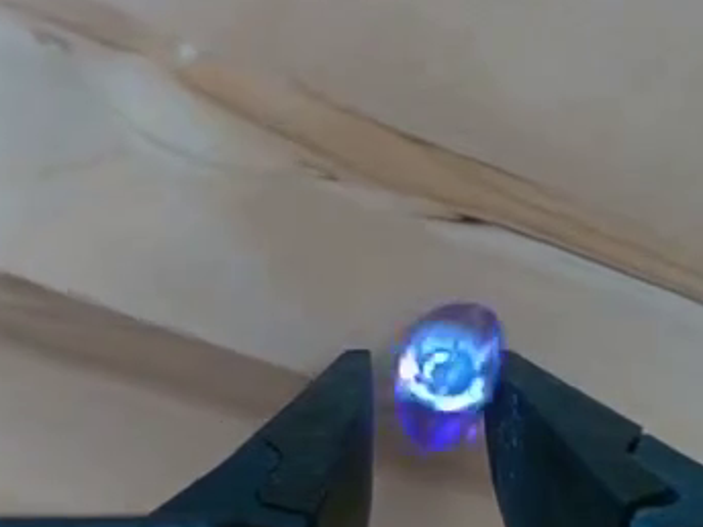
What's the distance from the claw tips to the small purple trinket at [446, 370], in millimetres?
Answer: 6 millimetres
